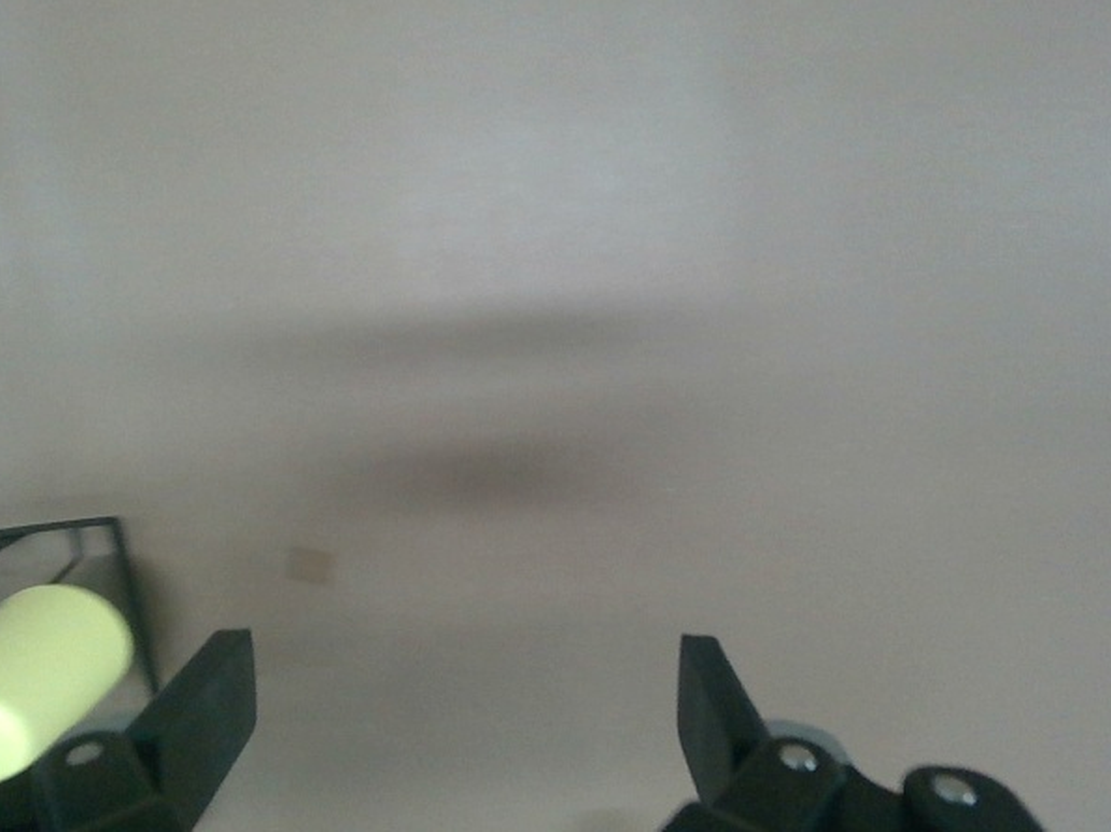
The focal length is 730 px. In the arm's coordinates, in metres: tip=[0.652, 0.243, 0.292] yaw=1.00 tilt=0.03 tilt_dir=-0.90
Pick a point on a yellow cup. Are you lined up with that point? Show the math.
Yellow cup: at (51, 653)
Where the gripper would land: (505, 412)
Offset right in the image ≈ -0.228 m
Offset up in the image ≈ -0.101 m
Image right, in the arm's axes = (cos(yaw), sin(yaw)) = (cos(1.00), sin(1.00)) = (0.540, 0.841)
Image up, in the arm's axes = (-sin(yaw), cos(yaw)) = (-0.841, 0.540)
Move = offset right × image right + offset up × image up = -0.228 × (0.540, 0.841) + (-0.101) × (-0.841, 0.540) = (-0.038, -0.246) m
Goal = tip + move = (0.652, 0.243) + (-0.038, -0.246) = (0.614, -0.003) m
Length of the move = √((-0.038)² + (-0.246)²) = 0.249 m
Lined up (within 0.02 m)? 0.249 ≥ 0.02, so no
